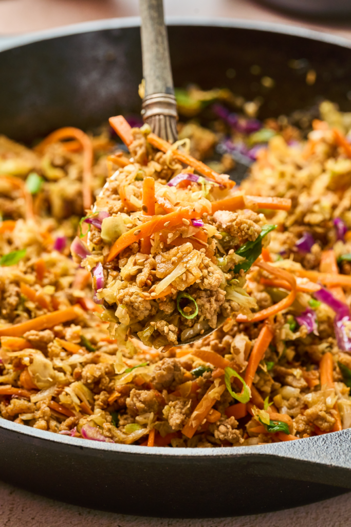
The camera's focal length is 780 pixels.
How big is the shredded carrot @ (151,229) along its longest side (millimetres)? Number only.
39

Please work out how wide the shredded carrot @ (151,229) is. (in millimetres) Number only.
5

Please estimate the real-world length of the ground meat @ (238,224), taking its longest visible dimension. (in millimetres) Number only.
20

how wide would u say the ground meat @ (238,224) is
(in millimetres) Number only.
14

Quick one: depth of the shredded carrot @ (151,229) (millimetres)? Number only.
298

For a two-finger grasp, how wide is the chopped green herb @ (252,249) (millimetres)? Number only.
8

